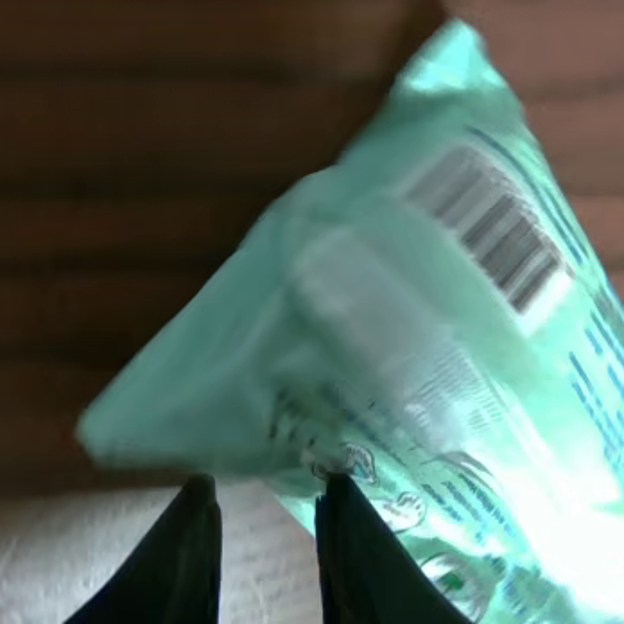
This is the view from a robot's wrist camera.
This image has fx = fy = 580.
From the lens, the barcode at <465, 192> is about 0.085 metres away.
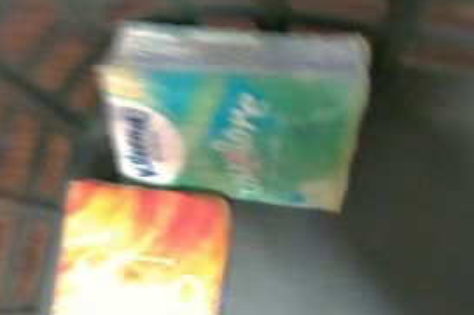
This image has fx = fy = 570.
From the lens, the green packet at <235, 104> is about 0.157 metres away.
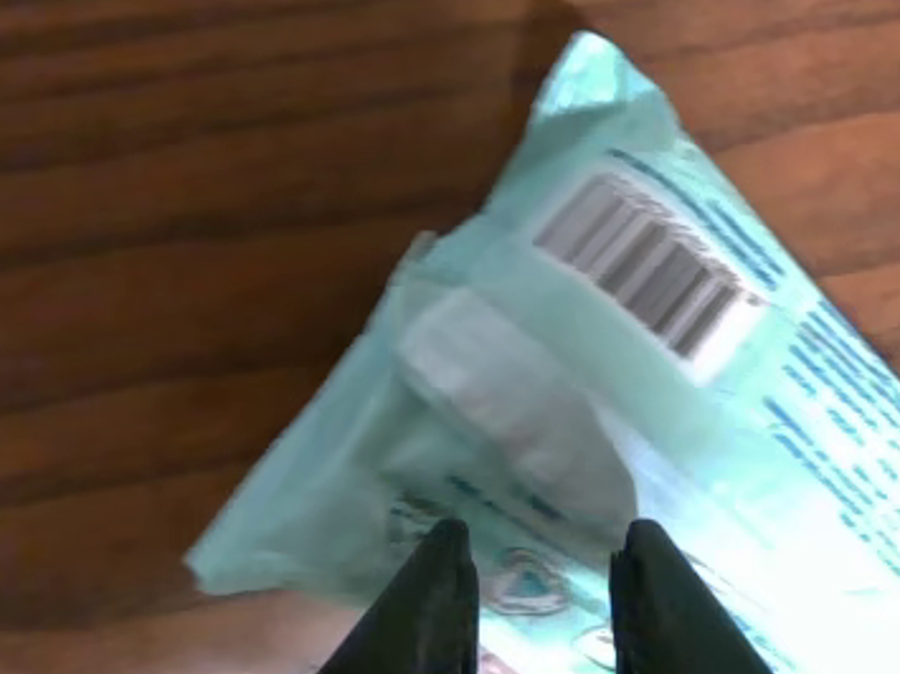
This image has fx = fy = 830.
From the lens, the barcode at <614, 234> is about 0.101 metres away.
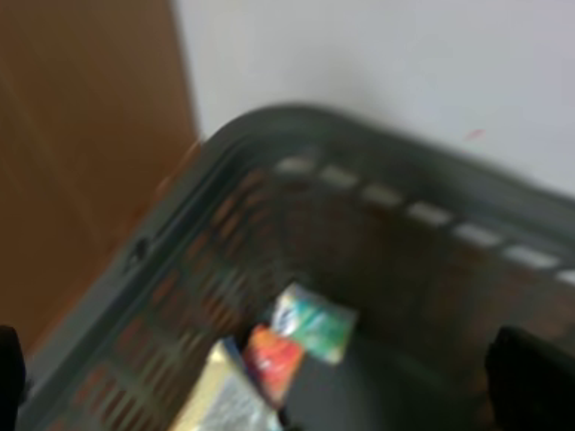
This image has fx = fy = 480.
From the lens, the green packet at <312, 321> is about 0.467 metres away.
